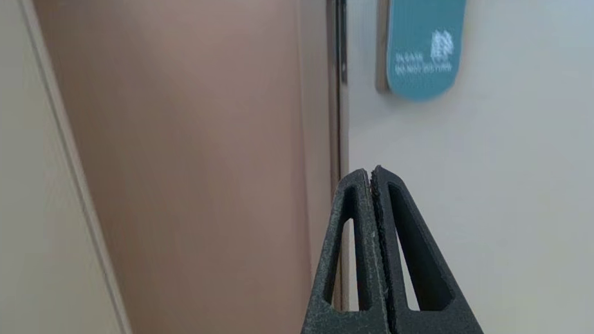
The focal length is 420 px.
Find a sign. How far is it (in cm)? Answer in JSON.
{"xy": [424, 35], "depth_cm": 42.1}
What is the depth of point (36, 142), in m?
0.343
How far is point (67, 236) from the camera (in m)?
0.379
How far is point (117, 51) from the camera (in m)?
0.468
